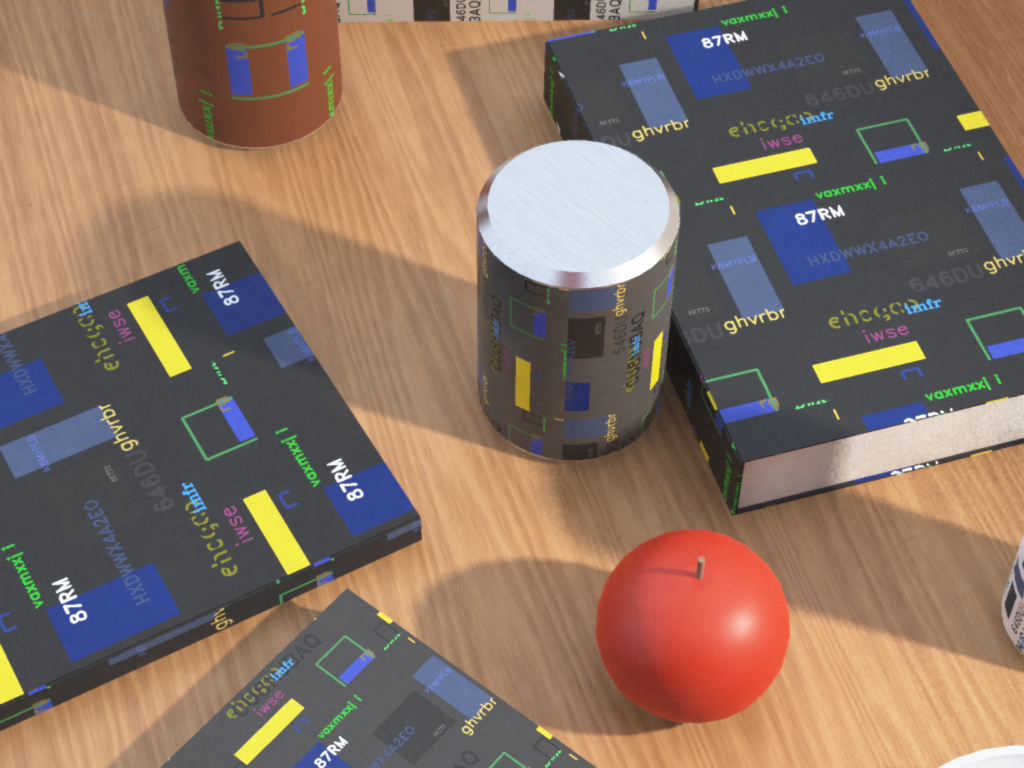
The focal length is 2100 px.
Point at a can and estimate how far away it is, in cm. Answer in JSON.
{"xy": [574, 298], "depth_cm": 74.4}
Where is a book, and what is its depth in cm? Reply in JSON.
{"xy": [818, 236], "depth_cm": 85.4}
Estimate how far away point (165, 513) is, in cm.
78.9
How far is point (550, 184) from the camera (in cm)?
76.6
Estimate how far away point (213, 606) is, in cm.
76.3
